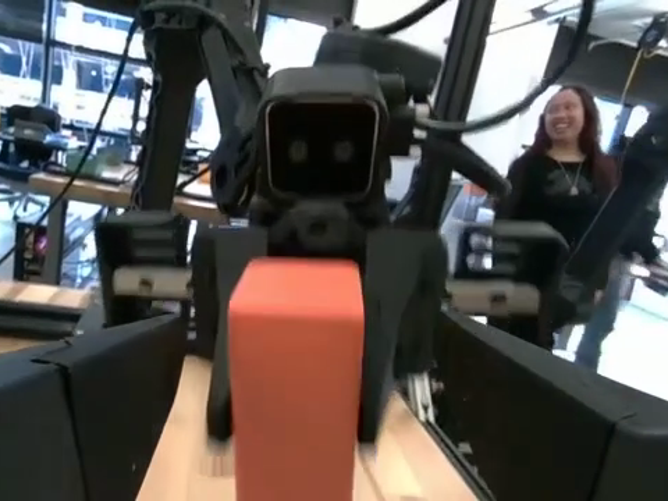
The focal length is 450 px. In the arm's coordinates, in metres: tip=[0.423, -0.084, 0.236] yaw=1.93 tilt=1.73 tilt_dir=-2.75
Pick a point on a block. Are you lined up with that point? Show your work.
Block: pixel (294, 365)
Spot straight below the gripper: (309, 333)
Error right in the picture: about -0.002 m
Error up in the picture: about -0.007 m
Picture right, in the arm's axes = (cos(yaw), sin(yaw)) = (cos(1.93), sin(1.93)) = (-0.352, 0.936)
Picture up, in the arm's axes = (-sin(yaw), cos(yaw)) = (-0.936, -0.352)
Move = error right * picture right + error up * picture up = -0.002 * (-0.352, 0.936) + (-0.007) * (-0.936, -0.352) = (0.007, 0.001) m
Target = tip + move = (0.423, -0.084) + (0.007, 0.001) = (0.430, -0.083) m
Length of the move = sqrt(0.007^2 + 0.001^2) = 0.007 m
Lined up (within 0.02 m)? 0.007 < 0.02, so yes
